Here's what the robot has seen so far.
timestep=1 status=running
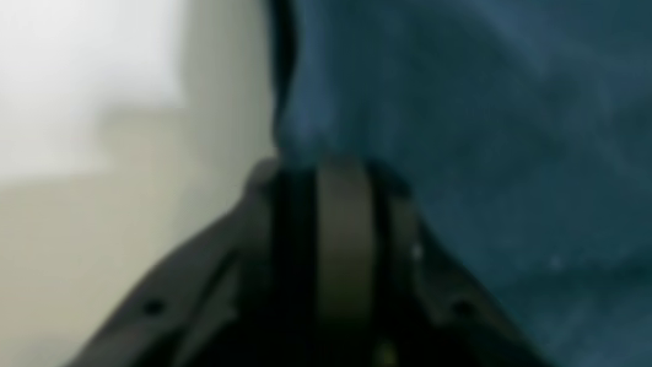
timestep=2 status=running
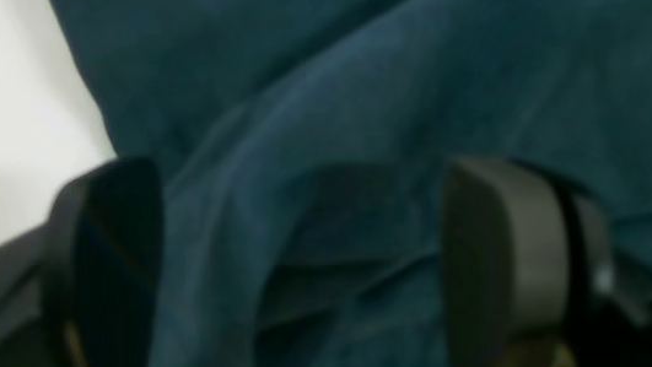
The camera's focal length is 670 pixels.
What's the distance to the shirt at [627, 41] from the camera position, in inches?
5.1 inches
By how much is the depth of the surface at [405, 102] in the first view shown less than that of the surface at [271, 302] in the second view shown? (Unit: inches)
0.9 inches
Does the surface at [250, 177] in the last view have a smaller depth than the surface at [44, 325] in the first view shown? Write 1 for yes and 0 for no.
0
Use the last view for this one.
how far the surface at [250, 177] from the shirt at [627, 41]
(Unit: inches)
3.1 inches
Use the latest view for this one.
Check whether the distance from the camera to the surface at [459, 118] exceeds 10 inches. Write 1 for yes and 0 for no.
0
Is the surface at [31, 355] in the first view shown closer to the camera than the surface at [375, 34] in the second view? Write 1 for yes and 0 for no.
1
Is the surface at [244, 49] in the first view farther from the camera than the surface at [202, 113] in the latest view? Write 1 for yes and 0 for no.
0
